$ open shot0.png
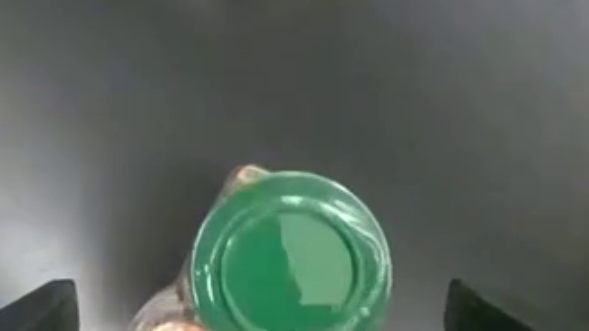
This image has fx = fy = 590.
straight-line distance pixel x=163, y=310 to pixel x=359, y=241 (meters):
0.090
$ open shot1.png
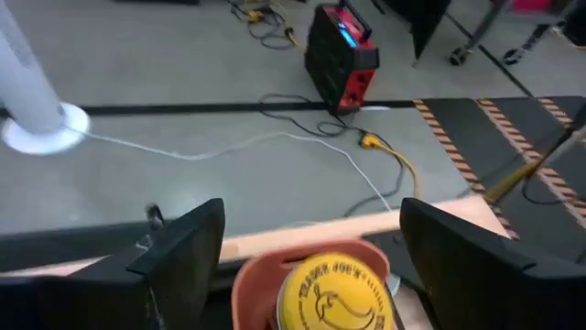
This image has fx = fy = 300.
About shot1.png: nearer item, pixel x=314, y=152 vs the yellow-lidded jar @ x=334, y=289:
yellow-lidded jar @ x=334, y=289
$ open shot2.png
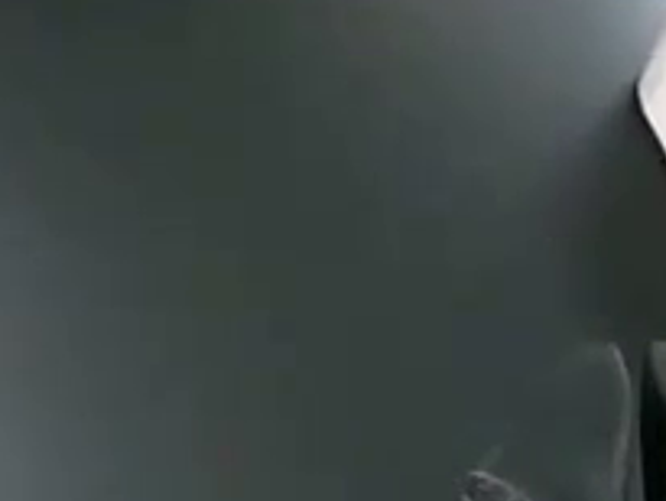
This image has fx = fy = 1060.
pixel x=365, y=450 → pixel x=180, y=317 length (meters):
0.063
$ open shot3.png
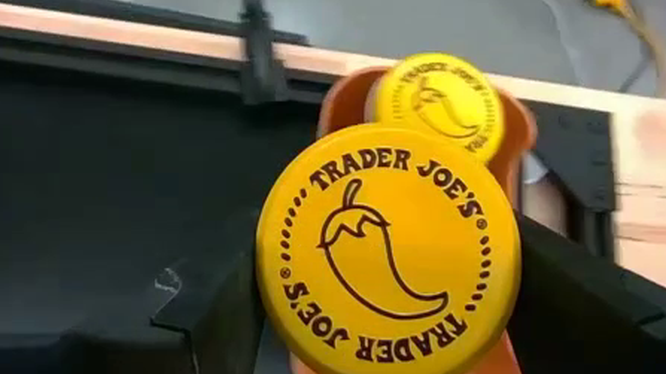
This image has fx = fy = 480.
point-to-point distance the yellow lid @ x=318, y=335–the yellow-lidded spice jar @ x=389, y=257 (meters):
0.018
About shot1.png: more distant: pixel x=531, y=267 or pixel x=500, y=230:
pixel x=500, y=230
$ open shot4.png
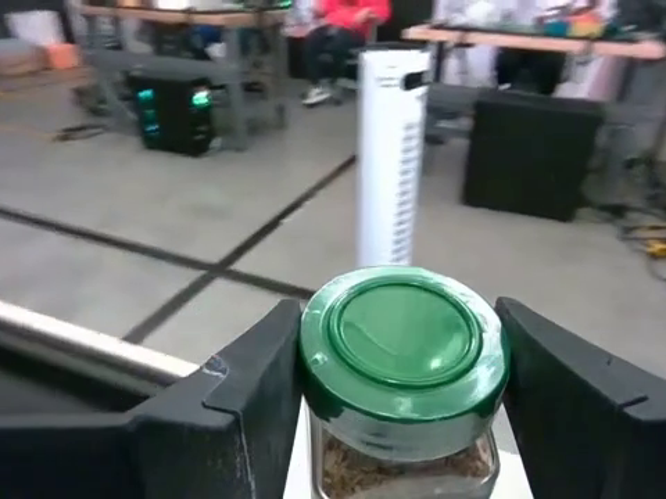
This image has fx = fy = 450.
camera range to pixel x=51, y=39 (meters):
4.736
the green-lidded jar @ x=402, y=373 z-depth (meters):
0.083
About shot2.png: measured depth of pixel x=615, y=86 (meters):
0.383
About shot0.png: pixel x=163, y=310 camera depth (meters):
0.189
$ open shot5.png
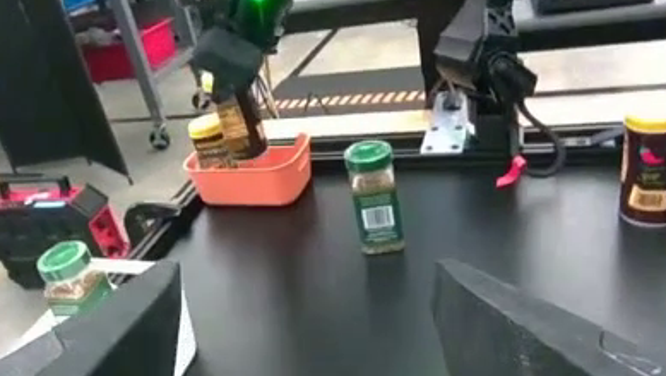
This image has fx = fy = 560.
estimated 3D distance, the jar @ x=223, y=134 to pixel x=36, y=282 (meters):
1.799
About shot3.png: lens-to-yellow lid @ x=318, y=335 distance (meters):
0.085
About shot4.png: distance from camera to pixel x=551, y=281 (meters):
1.825
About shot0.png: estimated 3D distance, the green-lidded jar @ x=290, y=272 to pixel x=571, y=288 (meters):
0.168
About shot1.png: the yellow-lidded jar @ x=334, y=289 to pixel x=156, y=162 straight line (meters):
1.282
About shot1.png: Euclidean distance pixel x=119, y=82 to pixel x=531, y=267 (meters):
1.784
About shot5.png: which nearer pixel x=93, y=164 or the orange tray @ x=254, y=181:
orange tray @ x=254, y=181
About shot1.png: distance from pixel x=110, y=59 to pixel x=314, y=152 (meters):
1.225
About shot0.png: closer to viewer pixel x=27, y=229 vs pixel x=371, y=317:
pixel x=371, y=317
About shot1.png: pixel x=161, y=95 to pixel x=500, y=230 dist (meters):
1.546
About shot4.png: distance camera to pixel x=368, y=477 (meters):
0.093
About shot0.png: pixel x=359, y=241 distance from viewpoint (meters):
0.127
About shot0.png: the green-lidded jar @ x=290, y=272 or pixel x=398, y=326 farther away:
pixel x=398, y=326
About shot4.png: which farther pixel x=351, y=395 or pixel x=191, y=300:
pixel x=191, y=300
